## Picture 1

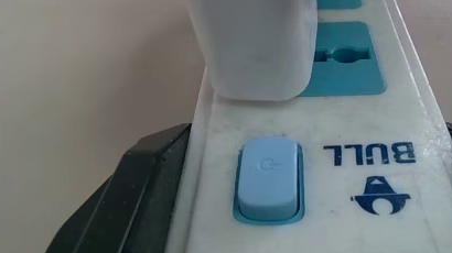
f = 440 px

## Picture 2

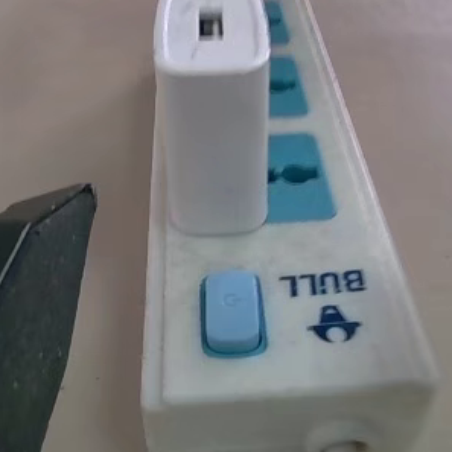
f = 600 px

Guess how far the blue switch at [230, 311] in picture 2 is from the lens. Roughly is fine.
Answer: About 119 mm
